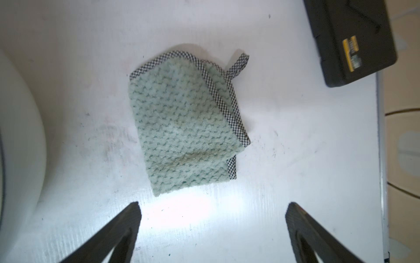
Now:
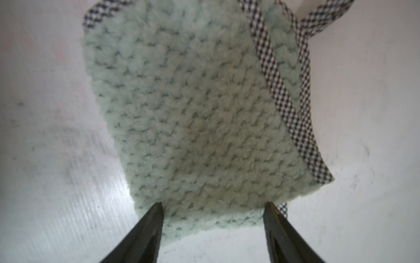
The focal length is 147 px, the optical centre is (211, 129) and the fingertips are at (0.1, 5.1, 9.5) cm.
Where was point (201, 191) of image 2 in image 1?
[183, 156]
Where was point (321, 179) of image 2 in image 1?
[243, 142]
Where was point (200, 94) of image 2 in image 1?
[182, 104]
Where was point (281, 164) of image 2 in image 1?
[225, 138]
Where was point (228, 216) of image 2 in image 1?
[198, 167]
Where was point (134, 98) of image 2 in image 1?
[150, 107]
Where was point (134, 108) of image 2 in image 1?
[150, 112]
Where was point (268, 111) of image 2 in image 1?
[215, 112]
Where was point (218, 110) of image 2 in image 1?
[190, 111]
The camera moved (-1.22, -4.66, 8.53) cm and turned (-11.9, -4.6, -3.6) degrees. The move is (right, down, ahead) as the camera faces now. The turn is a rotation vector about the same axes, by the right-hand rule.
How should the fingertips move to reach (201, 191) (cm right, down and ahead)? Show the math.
Match in image 1: (183, 156)
Lens distortion: small
With the camera's turn undone = (183, 156) rotated by (11.9, 4.6, 3.6) degrees = (195, 124)
Parallax in y = 124 - 191 = -67 px
Pixels from centre = 124 - 129 = -5 px
Depth = (focal length · move down - pixels from centre · move ahead) / parallax = (147 · (-4.66) - (-5) · 8.53) / (-67) = (-685.02 - (-42.65)) / (-67) = -642.37 / (-67) = 9.6 cm
Right of the camera ≈ -0.7 cm
Down from the camera ≈ 3.7 cm
From the fingertips = (right, down, depth) - fingertips = (-0.7, 3.7, 9.6) - (0.1, 5.1, 9.5) = (-0.8, -1.4, 0.1) cm
Is that point where the fingertips would close? maybe
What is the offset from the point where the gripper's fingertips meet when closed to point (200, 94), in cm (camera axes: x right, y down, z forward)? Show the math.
Match in image 1: (182, 104)
Lens distortion: small
With the camera's turn undone = (182, 104) rotated by (11.9, 4.6, 3.6) degrees = (195, 70)
Parallax in y = 70 - 94 = -24 px
Pixels from centre = 70 - 129 = -59 px
Depth = (focal length · move down - pixels from centre · move ahead) / parallax = (147 · (-4.66) - (-59) · 8.53) / (-24) = (-685.02 - (-503.27)) / (-24) = -181.75 / (-24) = 7.6 cm
Right of the camera = (x - centre x) · depth / focal length = (200 - 211) · 7.6 / 147 = -0.6 cm
Down from the camera = (y - centre y) · depth / focal length = (94 - 129) · 7.6 / 147 = -1.8 cm
From the fingertips = (right, down, depth) - fingertips = (-0.6, -1.8, 7.6) - (0.1, 5.1, 9.5) = (-0.7, -6.9, -1.9) cm
Is that point where the fingertips would close? no
